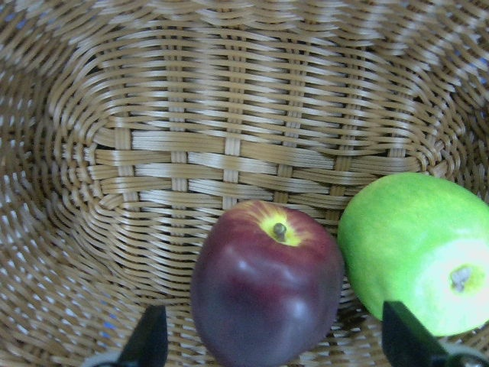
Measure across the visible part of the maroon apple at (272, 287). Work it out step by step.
True size ≈ 7.0 cm
Edge pixels: (193, 275), (339, 299)
Apparent size = √((339 - 193)² + (299 - 275)²) = 148 px
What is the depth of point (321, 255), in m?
0.162
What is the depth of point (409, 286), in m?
0.159
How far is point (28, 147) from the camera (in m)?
0.202
